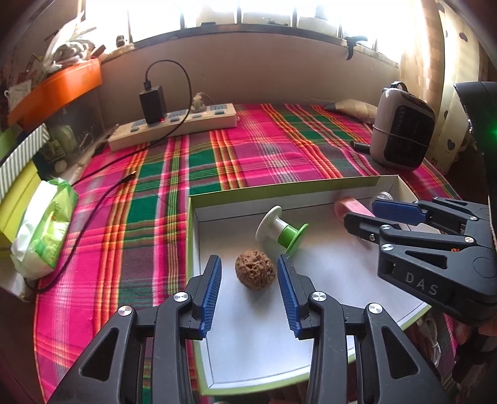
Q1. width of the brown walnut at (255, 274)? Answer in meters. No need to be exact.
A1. 0.03 meters

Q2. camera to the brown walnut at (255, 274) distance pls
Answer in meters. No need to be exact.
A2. 0.12 meters

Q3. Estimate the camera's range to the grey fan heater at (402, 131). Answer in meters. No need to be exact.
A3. 0.20 meters

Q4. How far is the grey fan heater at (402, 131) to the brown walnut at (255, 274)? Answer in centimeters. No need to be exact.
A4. 29 centimeters

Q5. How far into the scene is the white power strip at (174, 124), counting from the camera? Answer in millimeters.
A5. 294 millimeters

